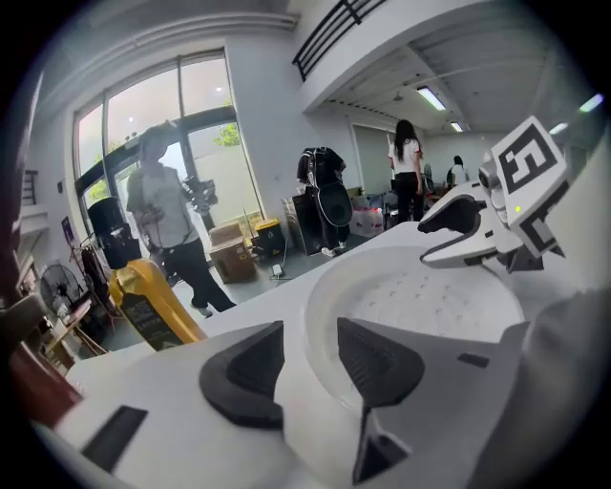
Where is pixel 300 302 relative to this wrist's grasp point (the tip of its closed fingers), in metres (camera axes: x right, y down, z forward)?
(-0.022, 0.034, 0.114)

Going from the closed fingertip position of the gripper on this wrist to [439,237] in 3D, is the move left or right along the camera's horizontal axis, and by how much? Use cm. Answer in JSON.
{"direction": "right", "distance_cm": 32.4}

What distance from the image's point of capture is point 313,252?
2068mm

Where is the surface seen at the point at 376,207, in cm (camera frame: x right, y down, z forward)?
(137.4, -81.6, 271.3)

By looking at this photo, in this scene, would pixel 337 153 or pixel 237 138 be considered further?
pixel 337 153

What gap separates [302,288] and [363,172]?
362.5 cm

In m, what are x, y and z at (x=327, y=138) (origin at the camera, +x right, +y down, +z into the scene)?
(0.380, -2.160, 2.448)

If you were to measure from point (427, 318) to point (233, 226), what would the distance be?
2.31 m

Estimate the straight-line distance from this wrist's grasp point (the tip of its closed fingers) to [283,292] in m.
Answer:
0.16

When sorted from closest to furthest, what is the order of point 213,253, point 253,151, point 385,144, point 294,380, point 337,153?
point 294,380, point 213,253, point 253,151, point 337,153, point 385,144

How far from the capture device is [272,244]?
2.20m

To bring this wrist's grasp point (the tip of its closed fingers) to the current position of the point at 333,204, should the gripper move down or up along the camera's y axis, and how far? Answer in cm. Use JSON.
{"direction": "up", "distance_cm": 49.9}

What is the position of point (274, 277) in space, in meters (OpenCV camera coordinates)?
(-0.414, 0.359, 1.704)

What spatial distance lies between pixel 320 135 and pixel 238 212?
2138 millimetres

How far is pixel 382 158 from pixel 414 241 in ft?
13.79

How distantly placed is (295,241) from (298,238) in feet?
0.61

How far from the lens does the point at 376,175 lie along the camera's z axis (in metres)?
3.31

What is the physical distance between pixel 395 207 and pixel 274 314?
3360 mm

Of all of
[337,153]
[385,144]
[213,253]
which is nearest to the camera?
[213,253]

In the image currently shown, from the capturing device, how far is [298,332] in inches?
6.69

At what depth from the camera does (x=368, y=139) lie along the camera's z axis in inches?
115.72

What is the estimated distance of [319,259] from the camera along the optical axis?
1898mm

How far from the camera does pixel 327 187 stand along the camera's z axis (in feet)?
4.54

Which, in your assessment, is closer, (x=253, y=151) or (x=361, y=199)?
(x=253, y=151)

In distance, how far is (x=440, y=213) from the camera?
0.501ft

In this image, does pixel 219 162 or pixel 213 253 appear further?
pixel 219 162

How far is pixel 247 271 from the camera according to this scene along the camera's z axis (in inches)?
73.18
